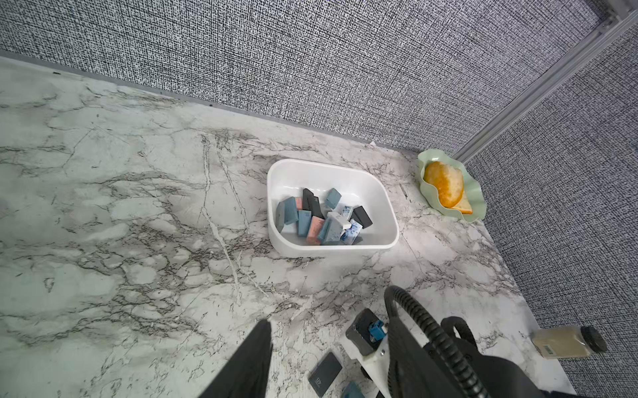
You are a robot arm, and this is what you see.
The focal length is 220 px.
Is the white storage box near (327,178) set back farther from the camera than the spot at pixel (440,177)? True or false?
False
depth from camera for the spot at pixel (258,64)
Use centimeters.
46.2 cm
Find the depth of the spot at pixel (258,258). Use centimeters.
34.8 cm
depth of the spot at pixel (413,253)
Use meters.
0.487 m
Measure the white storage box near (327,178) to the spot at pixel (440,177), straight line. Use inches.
12.2 in
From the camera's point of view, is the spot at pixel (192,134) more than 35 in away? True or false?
False
